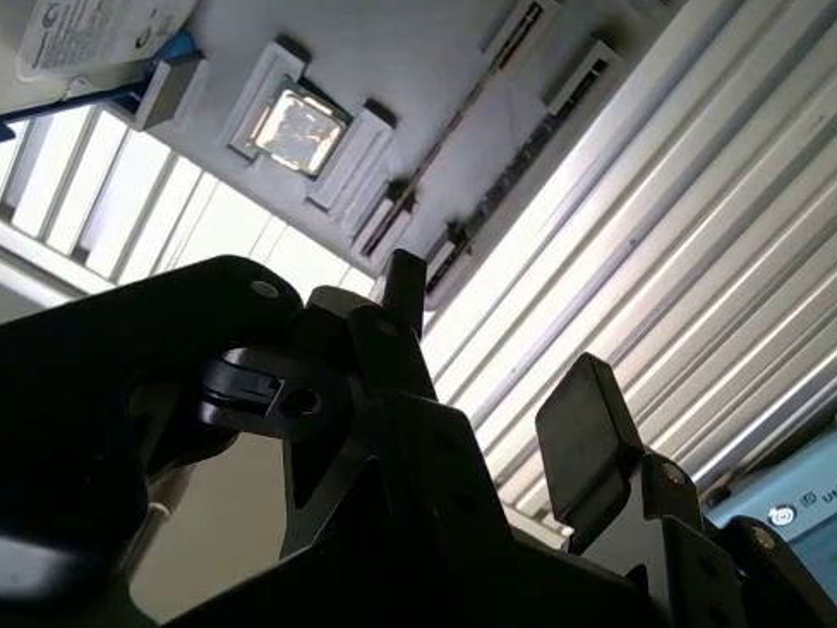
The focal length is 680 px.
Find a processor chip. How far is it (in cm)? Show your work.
Pixel: (301, 131)
Edges: (267, 110), (332, 152)
Span in pixels = √((332 − 267)² + (152 − 110)²) = 77 px
Actual span ≈ 3.4 cm
Distance from the camera = focal length × actual span / span in pixels = 680 × 3.4 / 77 = 30.0 cm
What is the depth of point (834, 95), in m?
0.321
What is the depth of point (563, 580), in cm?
8.2
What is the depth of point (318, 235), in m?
0.349
